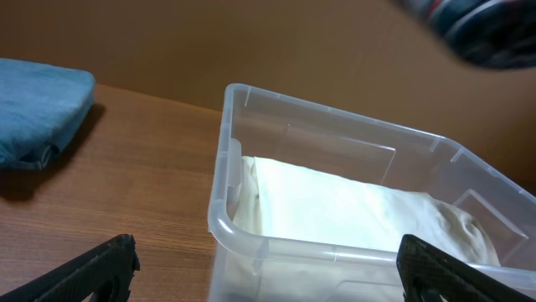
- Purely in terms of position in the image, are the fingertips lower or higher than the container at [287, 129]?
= lower
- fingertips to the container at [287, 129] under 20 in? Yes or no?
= yes
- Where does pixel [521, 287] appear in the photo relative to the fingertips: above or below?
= below
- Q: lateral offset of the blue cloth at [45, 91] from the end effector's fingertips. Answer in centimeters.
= left by 31.7
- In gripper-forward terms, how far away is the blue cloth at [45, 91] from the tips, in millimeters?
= 308
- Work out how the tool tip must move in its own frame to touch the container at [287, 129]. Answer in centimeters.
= right by 2.6, down by 7.7, forward by 30.7
